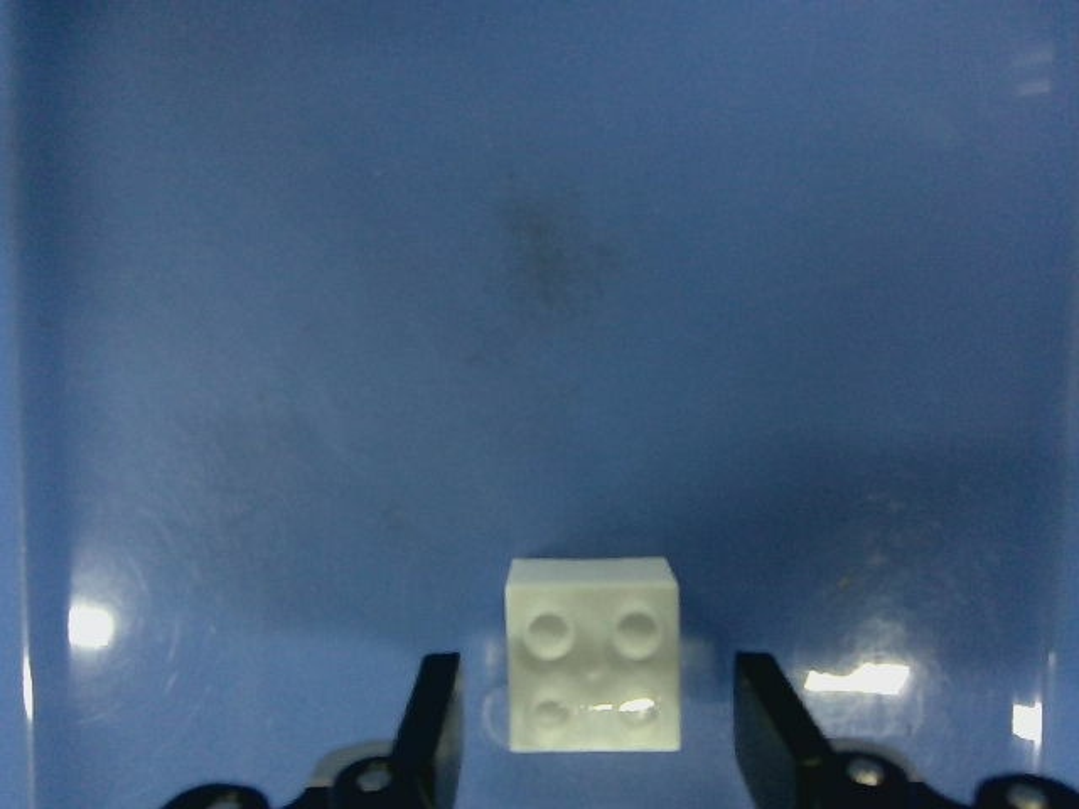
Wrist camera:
The width across the white block at (590, 622) works out to 1.3 inches.
